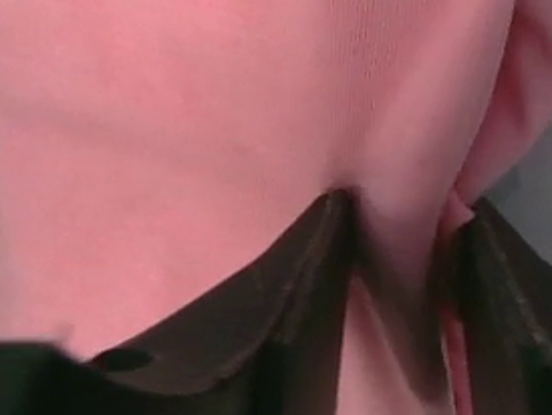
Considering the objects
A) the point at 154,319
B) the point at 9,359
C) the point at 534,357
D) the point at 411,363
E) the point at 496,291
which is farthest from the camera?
the point at 154,319

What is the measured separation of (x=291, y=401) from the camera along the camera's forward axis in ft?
0.271

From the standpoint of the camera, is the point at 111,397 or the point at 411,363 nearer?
the point at 111,397

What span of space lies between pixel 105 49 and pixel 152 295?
5.6 centimetres

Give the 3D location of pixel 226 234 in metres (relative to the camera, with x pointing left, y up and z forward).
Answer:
(0.009, -0.005, 0.162)

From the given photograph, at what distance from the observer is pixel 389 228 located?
5.16 inches

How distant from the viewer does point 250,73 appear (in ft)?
0.455

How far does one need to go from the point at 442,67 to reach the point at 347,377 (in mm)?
64

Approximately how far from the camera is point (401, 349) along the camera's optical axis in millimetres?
141

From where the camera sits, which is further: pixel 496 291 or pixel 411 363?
pixel 411 363

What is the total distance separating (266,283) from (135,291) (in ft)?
0.284

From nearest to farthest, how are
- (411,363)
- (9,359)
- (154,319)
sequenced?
(9,359), (411,363), (154,319)

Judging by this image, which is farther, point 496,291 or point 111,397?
point 496,291

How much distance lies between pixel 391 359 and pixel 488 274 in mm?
45

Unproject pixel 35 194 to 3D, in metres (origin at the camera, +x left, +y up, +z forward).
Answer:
(0.052, 0.003, 0.185)

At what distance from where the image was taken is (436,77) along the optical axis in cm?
11.6

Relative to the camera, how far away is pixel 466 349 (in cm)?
12.8

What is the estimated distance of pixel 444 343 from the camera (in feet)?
0.464

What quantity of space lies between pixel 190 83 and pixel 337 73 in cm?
3.2

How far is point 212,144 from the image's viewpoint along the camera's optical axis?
151mm

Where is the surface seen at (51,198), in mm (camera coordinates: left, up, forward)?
(48, 3, 183)

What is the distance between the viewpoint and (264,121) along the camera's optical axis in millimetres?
142

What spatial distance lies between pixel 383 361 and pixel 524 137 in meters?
0.048
